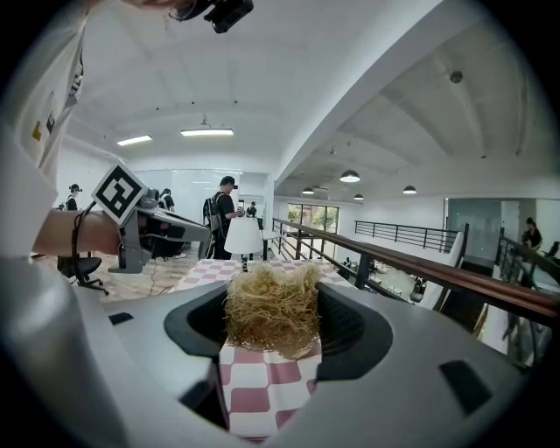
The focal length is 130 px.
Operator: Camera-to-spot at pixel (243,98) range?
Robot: 7.5 feet.
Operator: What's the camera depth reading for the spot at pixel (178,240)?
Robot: 0.6 feet.
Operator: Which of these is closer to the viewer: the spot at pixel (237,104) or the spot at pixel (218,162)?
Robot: The spot at pixel (237,104).
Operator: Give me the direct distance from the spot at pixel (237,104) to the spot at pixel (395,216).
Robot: 24.0 feet.
